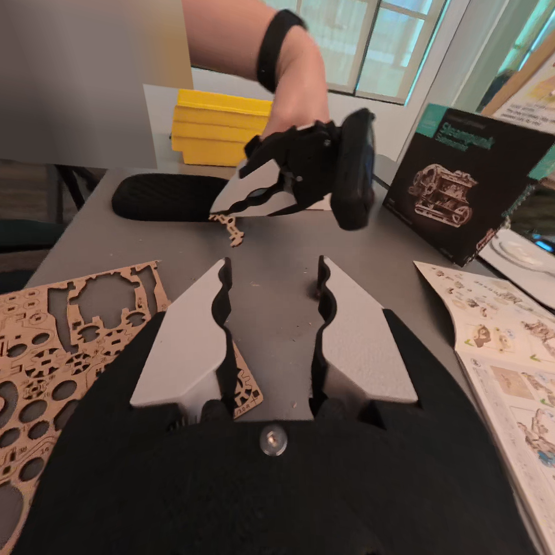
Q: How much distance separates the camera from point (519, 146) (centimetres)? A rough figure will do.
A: 27 centimetres
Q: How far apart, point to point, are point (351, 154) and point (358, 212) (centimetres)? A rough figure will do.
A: 5 centimetres
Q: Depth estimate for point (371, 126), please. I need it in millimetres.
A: 208 millimetres
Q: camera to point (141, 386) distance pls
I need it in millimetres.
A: 65 millimetres
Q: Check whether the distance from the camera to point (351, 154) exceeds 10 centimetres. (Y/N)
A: Y
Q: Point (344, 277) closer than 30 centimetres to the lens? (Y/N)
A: Y
